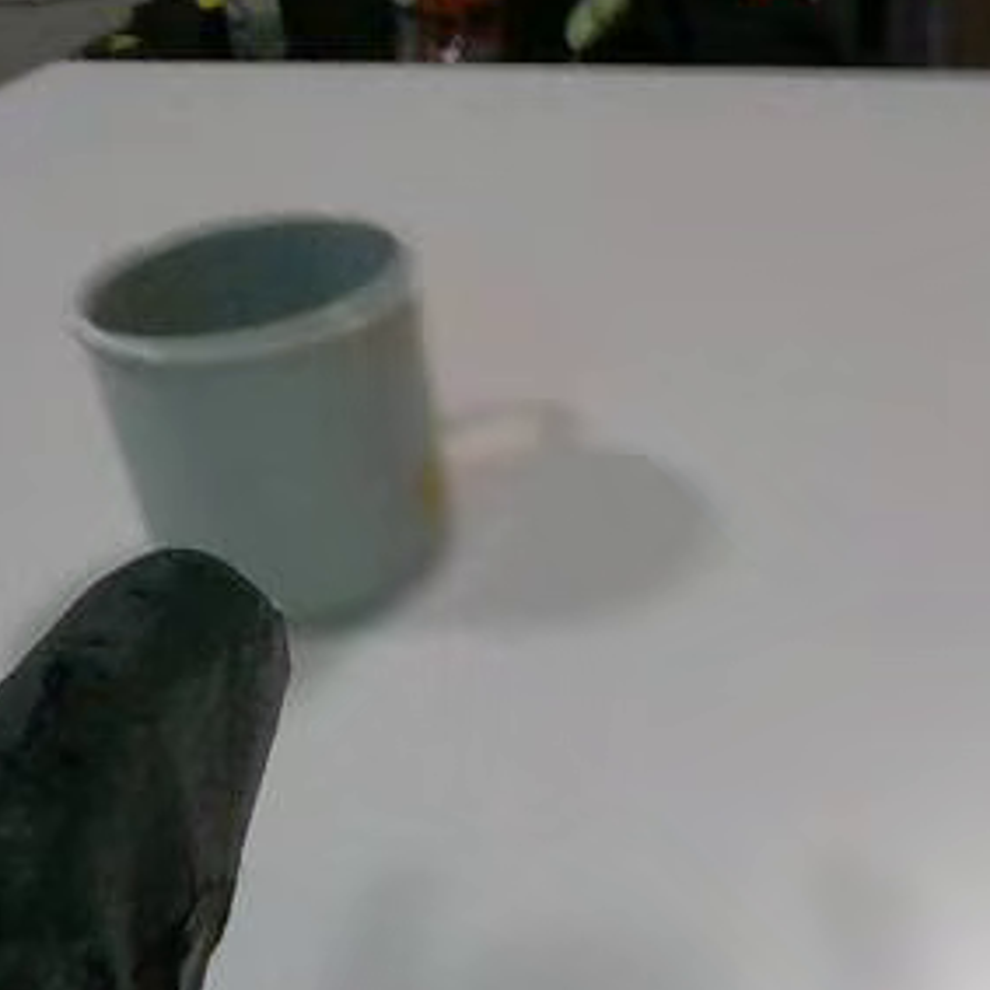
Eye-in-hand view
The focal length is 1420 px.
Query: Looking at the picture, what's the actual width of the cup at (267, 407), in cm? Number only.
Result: 8
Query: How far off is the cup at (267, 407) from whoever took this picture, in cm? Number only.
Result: 32
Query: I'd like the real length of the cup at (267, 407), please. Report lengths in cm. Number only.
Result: 11
